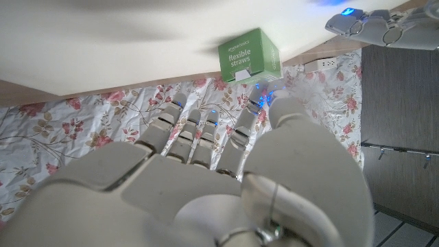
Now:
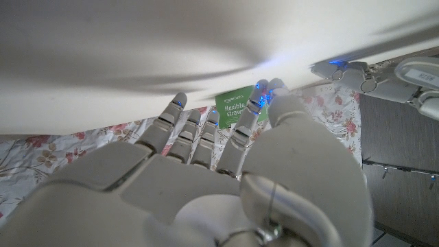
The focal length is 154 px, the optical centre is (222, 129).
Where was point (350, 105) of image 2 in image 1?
[352, 81]
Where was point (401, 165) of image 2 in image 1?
[398, 145]
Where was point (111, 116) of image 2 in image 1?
[108, 65]
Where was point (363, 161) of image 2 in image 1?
[361, 143]
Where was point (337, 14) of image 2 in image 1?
out of view
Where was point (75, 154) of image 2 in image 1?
[72, 124]
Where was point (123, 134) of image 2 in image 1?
[120, 105]
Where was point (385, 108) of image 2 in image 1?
[385, 89]
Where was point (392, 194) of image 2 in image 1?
[387, 174]
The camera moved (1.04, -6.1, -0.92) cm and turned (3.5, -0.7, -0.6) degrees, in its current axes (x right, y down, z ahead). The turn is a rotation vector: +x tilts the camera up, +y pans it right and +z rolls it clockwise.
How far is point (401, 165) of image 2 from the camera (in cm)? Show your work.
In image 1: (398, 145)
Lens distortion: small
Corrected for the turn = (398, 145) rotated by (-3.5, 0.7, 0.6) degrees = (404, 157)
Disparity in y = 157 - 165 = -8 px, too small to triangulate
Estimated depth ~ 150.2 cm
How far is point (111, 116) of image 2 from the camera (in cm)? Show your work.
In image 1: (108, 65)
Lens distortion: small, but non-square pixels can throw off triangulation
Estimated depth ~ 26.7 cm
